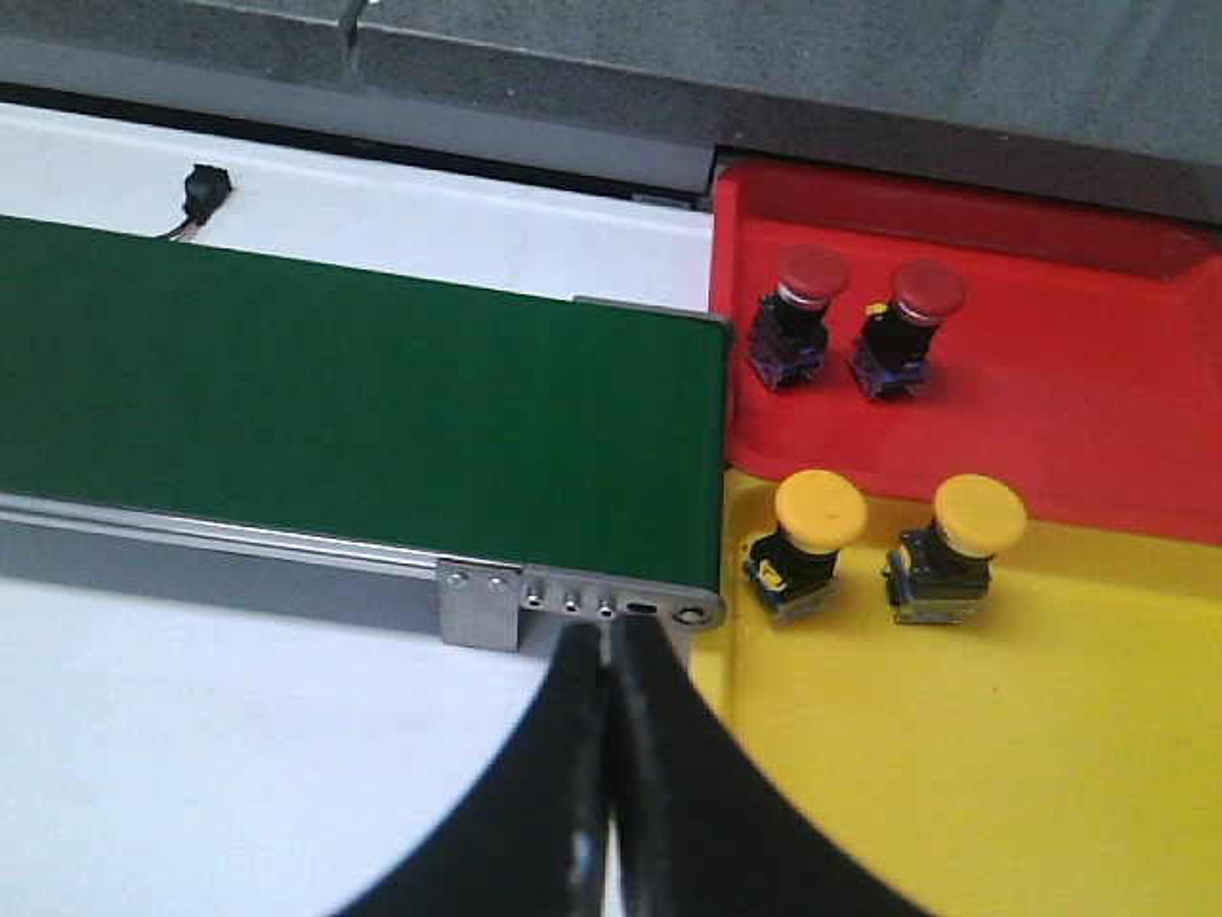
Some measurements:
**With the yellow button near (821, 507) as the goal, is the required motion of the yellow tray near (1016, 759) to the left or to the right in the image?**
Left

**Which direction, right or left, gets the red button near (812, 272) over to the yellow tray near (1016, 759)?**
Right

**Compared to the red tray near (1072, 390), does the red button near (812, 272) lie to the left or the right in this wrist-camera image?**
Left

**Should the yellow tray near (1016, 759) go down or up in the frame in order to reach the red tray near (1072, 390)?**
Up

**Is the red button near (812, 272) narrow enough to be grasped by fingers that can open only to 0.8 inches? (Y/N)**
N

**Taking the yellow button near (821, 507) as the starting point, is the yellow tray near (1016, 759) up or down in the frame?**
Down

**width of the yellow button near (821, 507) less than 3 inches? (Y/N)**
Y

